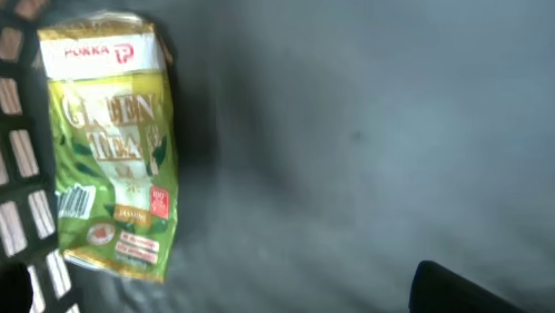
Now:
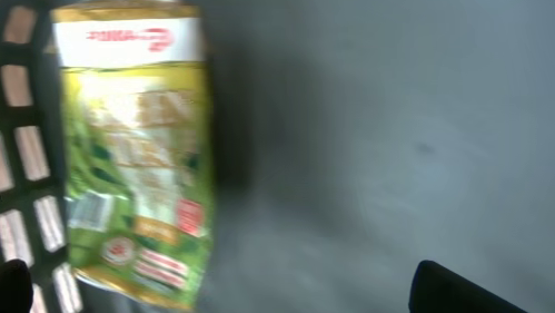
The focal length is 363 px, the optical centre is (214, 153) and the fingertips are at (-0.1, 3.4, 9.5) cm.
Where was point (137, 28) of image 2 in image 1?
[106, 44]
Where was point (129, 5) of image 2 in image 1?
[98, 24]
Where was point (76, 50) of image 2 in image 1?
[57, 64]
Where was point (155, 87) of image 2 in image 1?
[124, 92]
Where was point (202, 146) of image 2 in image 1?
[166, 140]
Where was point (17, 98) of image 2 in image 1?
[9, 106]
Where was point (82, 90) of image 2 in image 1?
[65, 97]
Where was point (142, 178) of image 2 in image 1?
[117, 170]
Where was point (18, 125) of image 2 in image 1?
[11, 129]
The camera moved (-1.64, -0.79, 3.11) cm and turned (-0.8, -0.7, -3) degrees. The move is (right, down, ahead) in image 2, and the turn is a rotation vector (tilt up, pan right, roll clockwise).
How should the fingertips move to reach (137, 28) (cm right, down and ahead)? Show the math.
In image 1: (106, 44)
Lens distortion: small
Without the rotation = (106, 44) rotated by (0.8, 0.7, 3) degrees = (116, 33)
Parallax in x = 116 - 137 = -21 px
Pixels from centre = 116 - 214 = -98 px
Depth = (focal length · move right - pixels from centre · move ahead) / parallax = (363 · (-1.64) - (-98) · 3.11) / (-21) = (-595.32 - (-304.78)) / (-21) = -290.54 / (-21) = 13.8 cm
Right of the camera = (x - centre x) · depth / focal length = (137 - 214) · 13.8 / 363 = -2.9 cm
Down from the camera = (y - centre y) · depth / focal length = (28 - 153) · 13.8 / 363 = -4.8 cm
From the fingertips = (right, down, depth) - fingertips = (-2.9, -4.8, 13.8) - (-0.1, 3.4, 9.5) = (-2.8, -8.2, 4.3) cm
If I closed now, would that point be between the fingertips? no
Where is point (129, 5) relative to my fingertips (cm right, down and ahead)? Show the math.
In image 1: (98, 24)
Lens distortion: small
Without the rotation = (98, 24) rotated by (0.8, 0.7, 3) degrees = (109, 13)
Parallax in x = 109 - 129 = -20 px
Pixels from centre = 109 - 214 = -105 px
Depth = (focal length · move right - pixels from centre · move ahead) / parallax = (363 · (-1.64) - (-105) · 3.11) / (-20) = (-595.32 - (-326.55)) / (-20) = -268.77 / (-20) = 13.4 cm
Right of the camera = (x - centre x) · depth / focal length = (129 - 214) · 13.4 / 363 = -3.1 cm
Down from the camera = (y - centre y) · depth / focal length = (5 - 153) · 13.4 / 363 = -5.5 cm
From the fingertips = (right, down, depth) - fingertips = (-3.1, -5.5, 13.4) - (-0.1, 3.4, 9.5) = (-3.0, -8.9, 3.9) cm
If I closed now, would that point be between the fingertips? no
